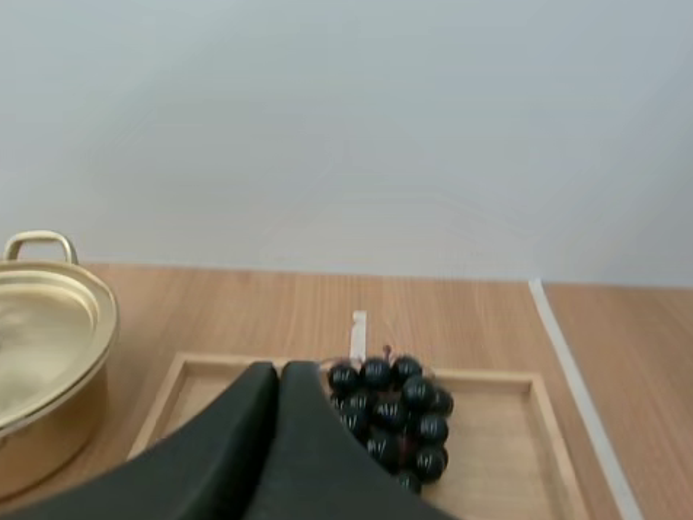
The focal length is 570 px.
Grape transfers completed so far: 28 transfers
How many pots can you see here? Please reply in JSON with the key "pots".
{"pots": 1}

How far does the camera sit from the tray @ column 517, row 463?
13.9 inches or so.

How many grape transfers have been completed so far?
So far, 28 transfers have been completed.

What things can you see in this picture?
I can see a gold-coloured pot, a wooden tray, a bunch of dark grapes and dark gripper fingers on a wooden table.

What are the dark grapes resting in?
In the wooden tray

